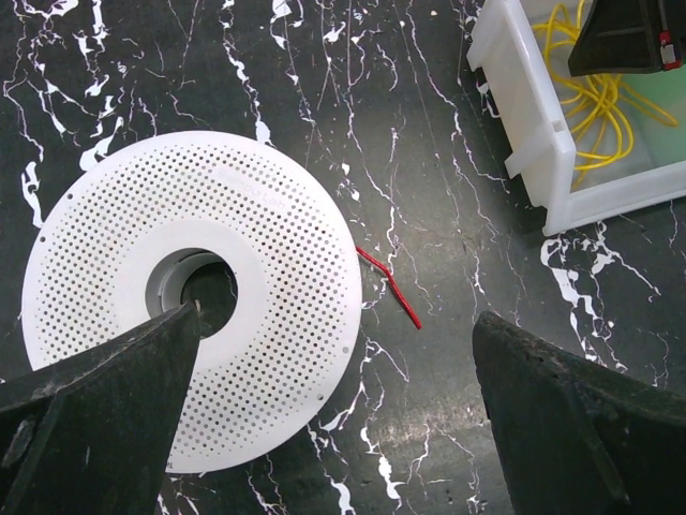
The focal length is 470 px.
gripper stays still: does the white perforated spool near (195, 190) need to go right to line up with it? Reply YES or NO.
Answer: YES.
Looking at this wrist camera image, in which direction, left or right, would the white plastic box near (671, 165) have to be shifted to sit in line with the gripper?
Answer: Left.
